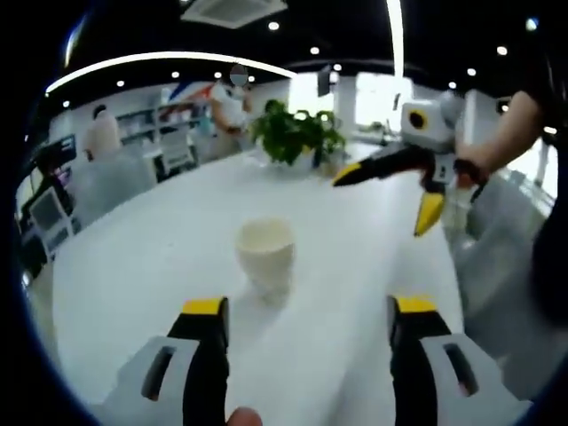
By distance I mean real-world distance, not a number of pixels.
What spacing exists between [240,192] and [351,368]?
24.05 inches

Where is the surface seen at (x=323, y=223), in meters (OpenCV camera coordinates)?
(0.049, 0.012, 0.467)

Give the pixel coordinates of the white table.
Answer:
[134, 266]

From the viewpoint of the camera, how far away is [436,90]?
305.6 cm

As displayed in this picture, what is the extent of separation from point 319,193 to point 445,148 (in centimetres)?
46.4

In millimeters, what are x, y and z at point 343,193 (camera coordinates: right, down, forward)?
(133, -82, 628)

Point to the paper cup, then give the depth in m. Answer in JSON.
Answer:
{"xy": [265, 255], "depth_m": 0.202}

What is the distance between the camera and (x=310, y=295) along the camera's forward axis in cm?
28.2

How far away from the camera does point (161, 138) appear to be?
191.5 centimetres

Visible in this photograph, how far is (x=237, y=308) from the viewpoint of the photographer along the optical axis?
25.3cm

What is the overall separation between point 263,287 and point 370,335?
0.165m

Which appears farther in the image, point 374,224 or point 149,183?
point 149,183

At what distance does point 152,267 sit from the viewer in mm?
298

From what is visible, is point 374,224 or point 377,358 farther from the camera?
point 374,224

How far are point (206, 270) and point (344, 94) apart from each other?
5381 millimetres

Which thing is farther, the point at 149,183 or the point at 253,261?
the point at 149,183

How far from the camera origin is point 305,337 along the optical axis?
0.218m

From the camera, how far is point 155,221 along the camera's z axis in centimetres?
45.7

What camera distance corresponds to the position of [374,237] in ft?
1.373
